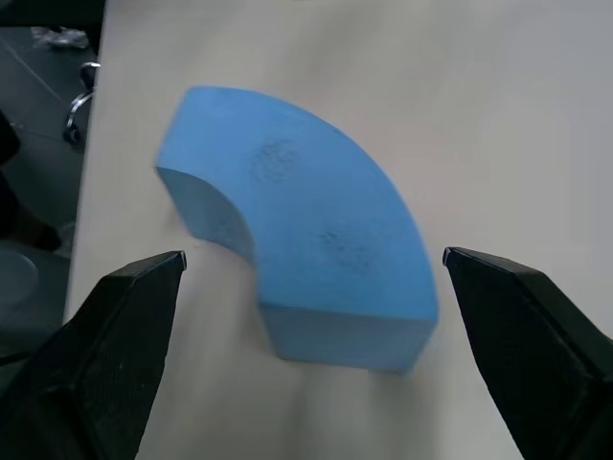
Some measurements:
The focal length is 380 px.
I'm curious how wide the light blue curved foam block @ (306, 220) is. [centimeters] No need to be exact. 5 centimeters, roughly.
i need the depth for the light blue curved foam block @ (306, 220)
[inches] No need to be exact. 4 inches from the camera.
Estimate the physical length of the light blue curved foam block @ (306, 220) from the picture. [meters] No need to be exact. It's 0.12 meters long.
